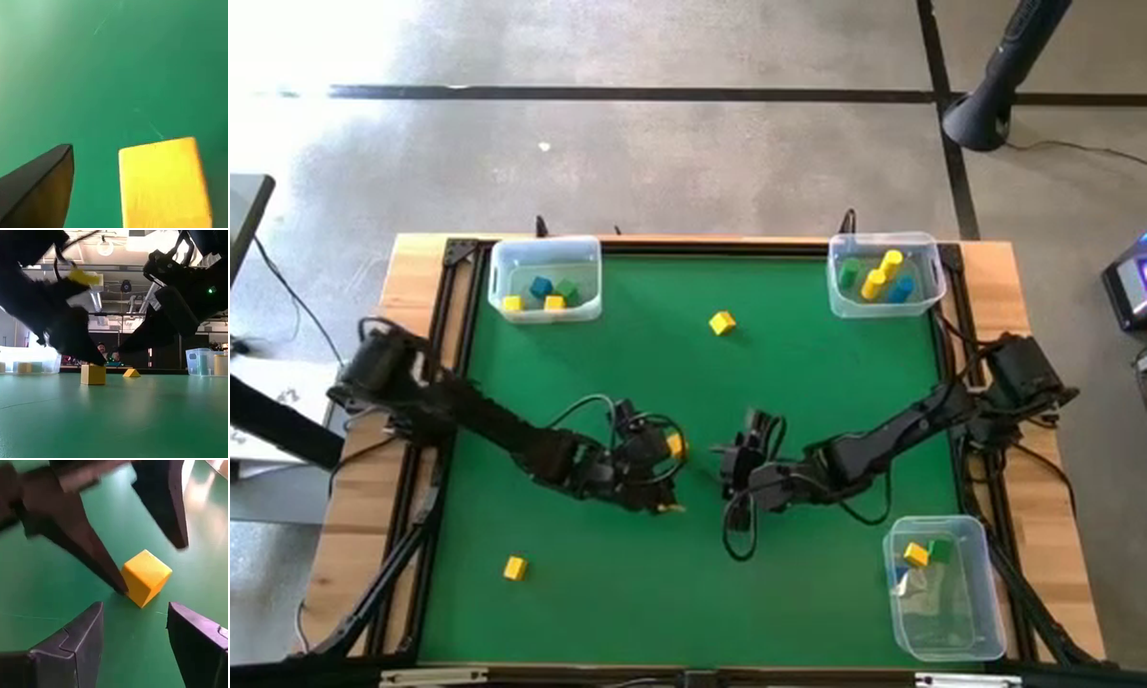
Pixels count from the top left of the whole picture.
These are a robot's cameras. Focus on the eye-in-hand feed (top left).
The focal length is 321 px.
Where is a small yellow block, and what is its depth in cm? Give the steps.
Position in the image: (163, 190)
Endpoints: (121, 198), (205, 186)
Span in the image = √((205 - 121)² + (198 - 186)²) = 85 px
True span ≈ 2.8 cm
Distance from the camera = focal length × true span / span in the image = 321 × 2.8 / 85 = 10.6 cm
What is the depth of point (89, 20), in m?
0.218
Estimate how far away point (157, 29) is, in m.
0.201
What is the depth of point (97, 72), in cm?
19.0
